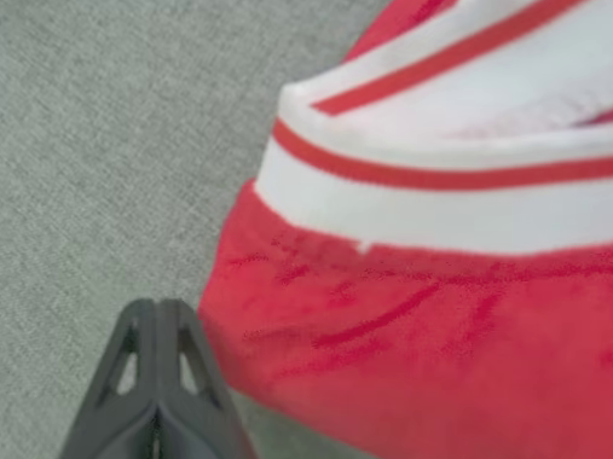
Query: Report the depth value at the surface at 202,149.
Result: 14.6 cm
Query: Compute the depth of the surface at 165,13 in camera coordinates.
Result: 15.8 cm
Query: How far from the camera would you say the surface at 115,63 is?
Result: 15.7 cm
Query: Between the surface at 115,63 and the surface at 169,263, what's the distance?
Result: 5.9 cm
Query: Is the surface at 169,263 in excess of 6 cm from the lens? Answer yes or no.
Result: yes
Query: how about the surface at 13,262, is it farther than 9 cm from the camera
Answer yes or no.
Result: yes
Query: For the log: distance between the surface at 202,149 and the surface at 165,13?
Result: 4.1 cm
